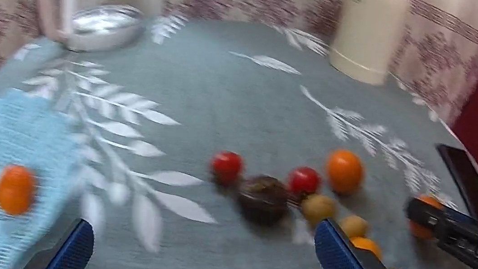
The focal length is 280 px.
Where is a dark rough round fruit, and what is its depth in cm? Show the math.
Pixel: (263, 197)
Endpoints: (237, 200), (288, 200)
Size in the image = 288 − 237 = 51 px
Actual size ≈ 3.8 cm
Depth = focal length × actual size / size in the image = 280 × 3.8 / 51 = 20.9 cm
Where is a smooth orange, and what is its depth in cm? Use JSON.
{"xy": [421, 232], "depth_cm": 17.1}
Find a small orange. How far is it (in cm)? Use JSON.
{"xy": [15, 187], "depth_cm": 16.8}
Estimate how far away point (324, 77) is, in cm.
40.4
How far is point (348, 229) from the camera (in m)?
0.184
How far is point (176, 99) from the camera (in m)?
0.324
